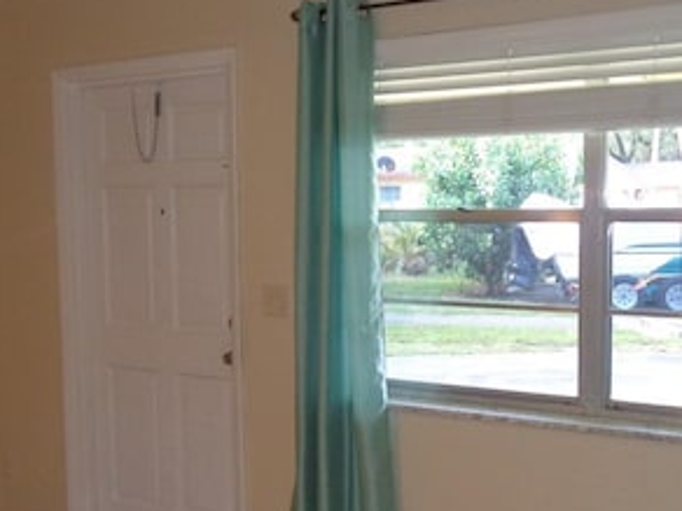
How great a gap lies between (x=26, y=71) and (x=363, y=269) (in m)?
2.04

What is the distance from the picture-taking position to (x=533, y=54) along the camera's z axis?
3.30m

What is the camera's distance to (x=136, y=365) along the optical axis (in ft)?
14.9

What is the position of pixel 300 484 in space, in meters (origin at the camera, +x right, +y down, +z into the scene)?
(-0.15, 0.83, 3.70)

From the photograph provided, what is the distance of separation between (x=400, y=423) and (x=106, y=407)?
1.63m

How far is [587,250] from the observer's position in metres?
3.33

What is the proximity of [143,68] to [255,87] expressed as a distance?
24.2 inches

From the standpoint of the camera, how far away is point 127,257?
4.53 meters

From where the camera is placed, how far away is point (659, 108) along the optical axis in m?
3.06

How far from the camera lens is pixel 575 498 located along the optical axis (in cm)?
327

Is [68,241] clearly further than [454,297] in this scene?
Yes

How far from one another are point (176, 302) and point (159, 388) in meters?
0.40

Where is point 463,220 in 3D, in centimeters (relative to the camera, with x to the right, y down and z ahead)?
(43, -12, 359)

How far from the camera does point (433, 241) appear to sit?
368 centimetres

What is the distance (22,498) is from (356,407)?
6.76ft

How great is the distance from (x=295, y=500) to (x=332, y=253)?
923 mm

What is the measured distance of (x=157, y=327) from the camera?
4.45m

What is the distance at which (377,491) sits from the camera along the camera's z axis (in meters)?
3.56

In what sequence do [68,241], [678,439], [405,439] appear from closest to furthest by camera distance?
[678,439] → [405,439] → [68,241]

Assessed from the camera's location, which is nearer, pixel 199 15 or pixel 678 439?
pixel 678 439

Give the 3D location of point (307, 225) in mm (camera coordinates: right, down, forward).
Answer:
(-118, -105, 3651)

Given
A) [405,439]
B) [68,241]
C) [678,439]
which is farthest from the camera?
[68,241]

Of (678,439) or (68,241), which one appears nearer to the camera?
(678,439)
